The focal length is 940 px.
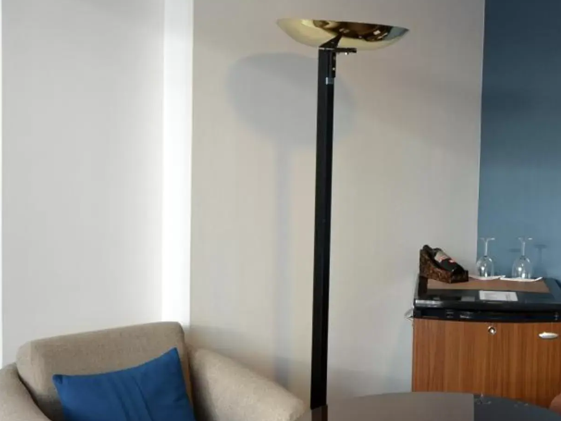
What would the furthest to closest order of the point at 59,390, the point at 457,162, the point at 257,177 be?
the point at 457,162, the point at 257,177, the point at 59,390

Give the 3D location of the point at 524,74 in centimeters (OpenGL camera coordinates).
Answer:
(107, 60, -401)

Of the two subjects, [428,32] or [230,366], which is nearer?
[230,366]

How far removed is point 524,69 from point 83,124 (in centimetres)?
189

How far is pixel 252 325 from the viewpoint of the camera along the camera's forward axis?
3.55 m

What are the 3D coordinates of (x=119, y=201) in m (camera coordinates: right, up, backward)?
(-0.54, 0.03, -3.38)

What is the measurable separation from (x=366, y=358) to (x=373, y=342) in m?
0.07

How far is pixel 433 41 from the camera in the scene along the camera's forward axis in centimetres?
400

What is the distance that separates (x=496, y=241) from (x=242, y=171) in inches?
52.4

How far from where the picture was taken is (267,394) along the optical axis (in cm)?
299

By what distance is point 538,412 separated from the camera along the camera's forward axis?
8.77ft

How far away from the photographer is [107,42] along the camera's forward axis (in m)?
3.29

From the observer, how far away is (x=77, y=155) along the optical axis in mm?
3270

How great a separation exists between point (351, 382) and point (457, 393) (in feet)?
3.52

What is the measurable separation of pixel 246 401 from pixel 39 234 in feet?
2.83

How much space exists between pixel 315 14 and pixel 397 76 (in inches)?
18.9

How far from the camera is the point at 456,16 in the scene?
160 inches

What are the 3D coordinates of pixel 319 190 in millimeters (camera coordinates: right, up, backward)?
(139, 71, -3332)

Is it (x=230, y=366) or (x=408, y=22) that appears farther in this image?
(x=408, y=22)

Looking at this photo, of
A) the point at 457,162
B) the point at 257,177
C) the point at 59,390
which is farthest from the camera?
the point at 457,162

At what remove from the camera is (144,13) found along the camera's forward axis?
11.0 feet

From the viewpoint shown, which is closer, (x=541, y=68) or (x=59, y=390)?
(x=59, y=390)

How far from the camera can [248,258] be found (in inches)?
138
